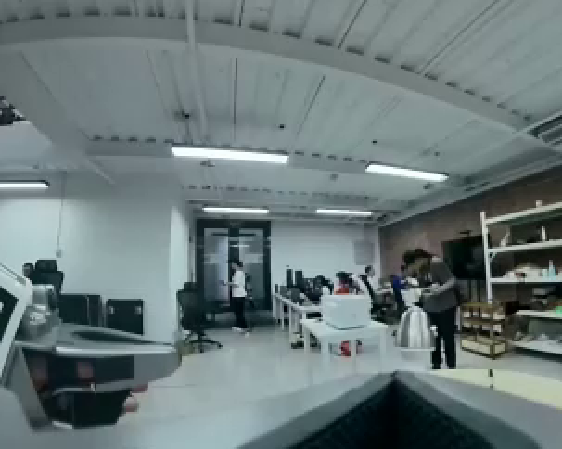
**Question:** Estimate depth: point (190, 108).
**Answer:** Roughly 285.3 centimeters from the viewpoint.

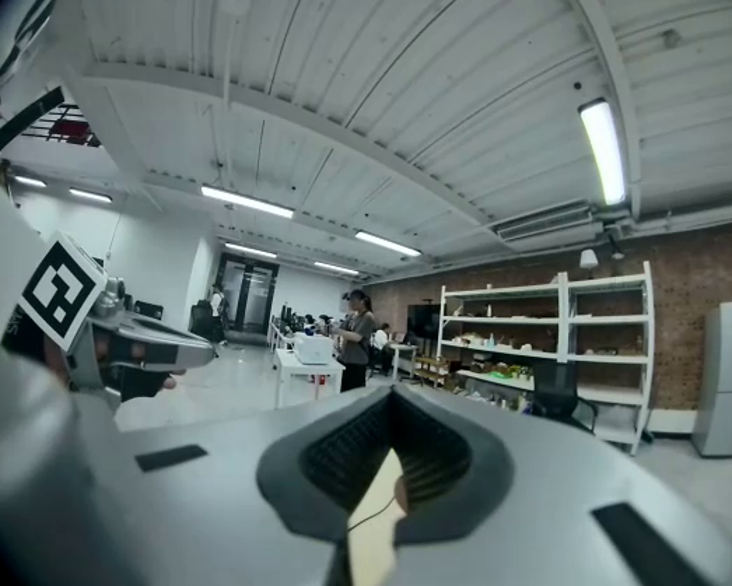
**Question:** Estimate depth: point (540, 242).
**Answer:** Roughly 231.1 centimeters from the viewpoint.

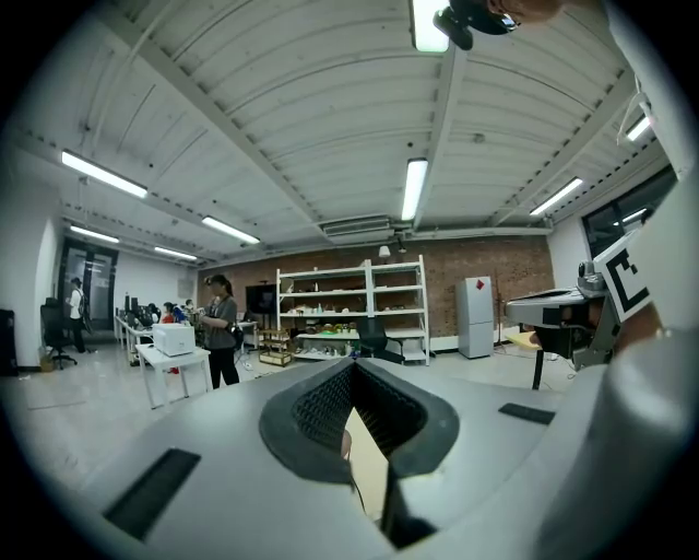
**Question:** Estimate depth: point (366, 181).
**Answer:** Roughly 207.4 centimeters from the viewpoint.

